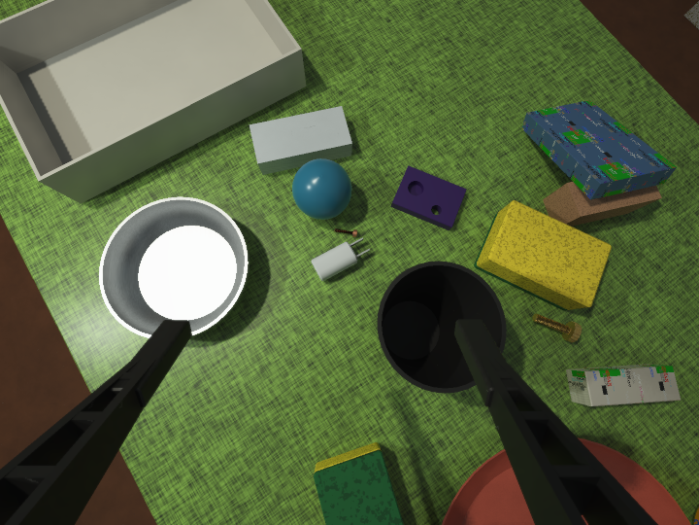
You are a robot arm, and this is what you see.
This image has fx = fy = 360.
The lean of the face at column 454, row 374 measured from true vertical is 7 degrees.
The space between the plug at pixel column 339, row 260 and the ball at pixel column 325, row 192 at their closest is 26mm.
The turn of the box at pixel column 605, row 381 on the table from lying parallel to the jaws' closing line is 3 degrees.
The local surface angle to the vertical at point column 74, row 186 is 0 degrees.
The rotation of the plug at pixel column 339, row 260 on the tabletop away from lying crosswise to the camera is 29 degrees.
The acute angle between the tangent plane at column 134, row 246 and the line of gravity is 40 degrees.
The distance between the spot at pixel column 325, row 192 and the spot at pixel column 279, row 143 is 85mm.
